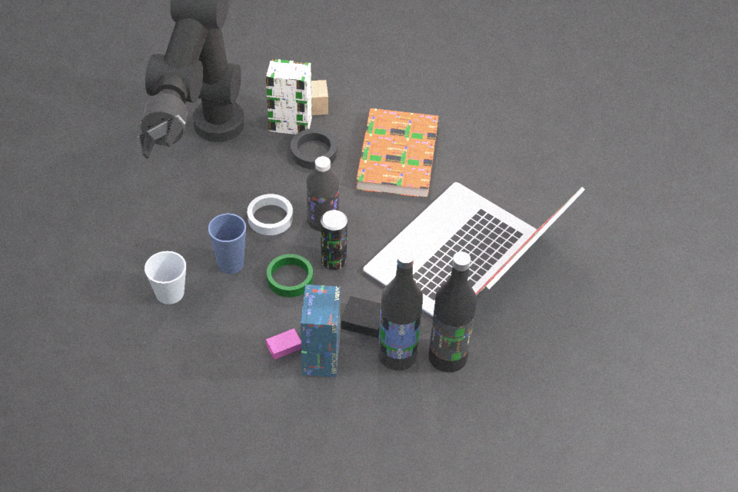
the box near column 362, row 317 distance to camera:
2.2 m
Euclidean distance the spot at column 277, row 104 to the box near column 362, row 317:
0.6 m
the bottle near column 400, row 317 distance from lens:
2.1 m
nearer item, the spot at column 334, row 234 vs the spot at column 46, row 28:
the spot at column 334, row 234
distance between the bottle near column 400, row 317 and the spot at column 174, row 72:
0.7 m
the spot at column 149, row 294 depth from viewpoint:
2.3 m
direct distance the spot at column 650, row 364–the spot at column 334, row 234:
0.7 m
